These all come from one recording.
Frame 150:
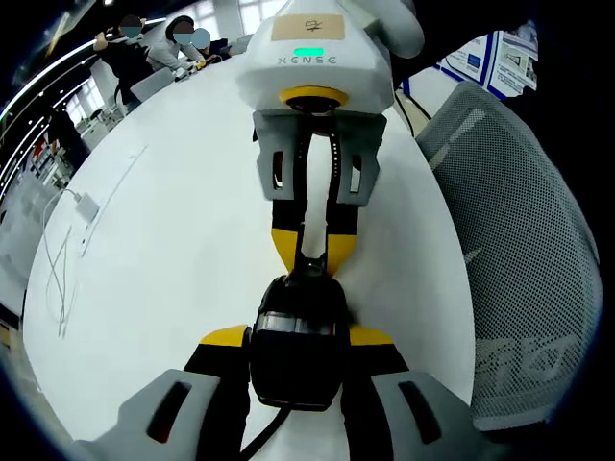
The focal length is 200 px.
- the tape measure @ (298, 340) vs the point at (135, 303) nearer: The tape measure @ (298, 340).
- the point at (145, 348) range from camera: 14.0 centimeters.
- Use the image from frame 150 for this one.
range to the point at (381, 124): 10.7 centimeters.
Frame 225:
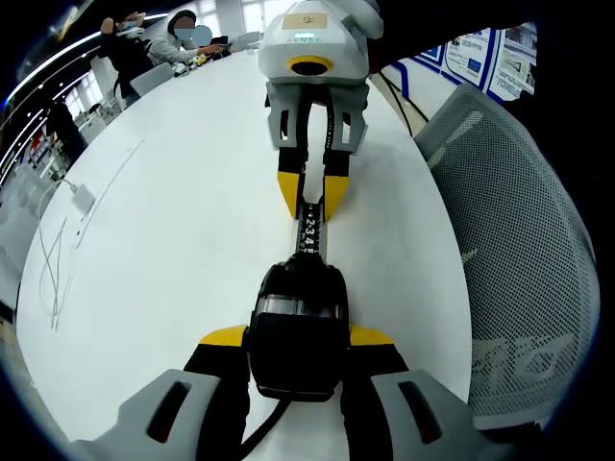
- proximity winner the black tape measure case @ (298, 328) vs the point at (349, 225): The black tape measure case @ (298, 328).
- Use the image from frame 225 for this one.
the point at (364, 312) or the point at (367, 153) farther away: The point at (367, 153).
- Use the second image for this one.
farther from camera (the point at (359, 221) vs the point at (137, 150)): The point at (137, 150).
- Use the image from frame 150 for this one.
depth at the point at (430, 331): 14.8 centimeters.
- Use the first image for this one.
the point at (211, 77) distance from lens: 68.5 centimeters.
